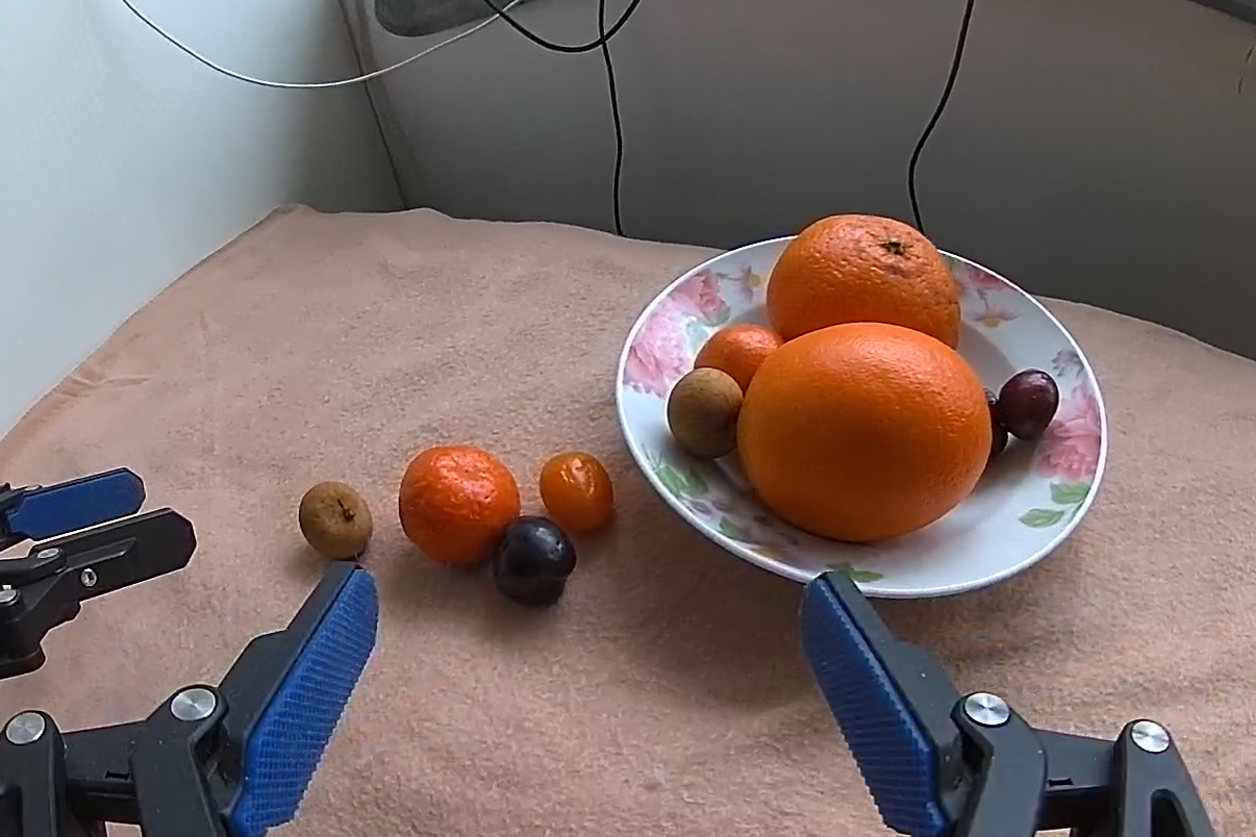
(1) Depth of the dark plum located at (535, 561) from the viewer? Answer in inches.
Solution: 7.2 inches
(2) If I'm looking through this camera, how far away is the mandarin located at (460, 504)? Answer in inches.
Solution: 7.7 inches
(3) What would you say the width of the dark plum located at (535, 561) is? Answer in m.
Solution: 0.024 meters
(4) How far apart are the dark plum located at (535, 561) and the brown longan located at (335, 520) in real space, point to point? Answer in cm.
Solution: 7.7 centimeters
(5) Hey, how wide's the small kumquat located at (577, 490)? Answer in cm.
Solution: 2.4 centimeters
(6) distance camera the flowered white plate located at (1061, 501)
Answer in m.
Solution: 0.152 meters
